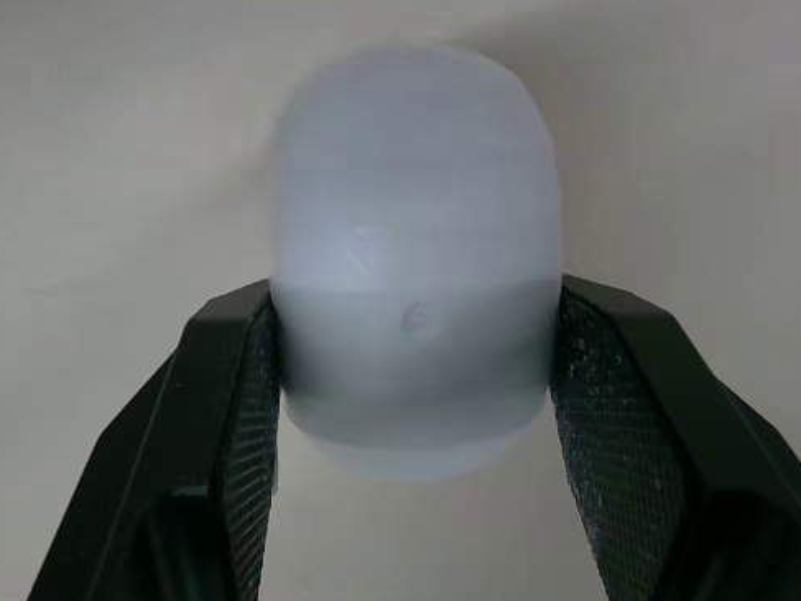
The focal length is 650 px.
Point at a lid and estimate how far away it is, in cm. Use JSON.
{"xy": [415, 224], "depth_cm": 7.8}
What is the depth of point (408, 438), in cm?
8.6
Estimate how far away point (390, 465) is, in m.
0.090
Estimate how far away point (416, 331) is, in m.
0.080
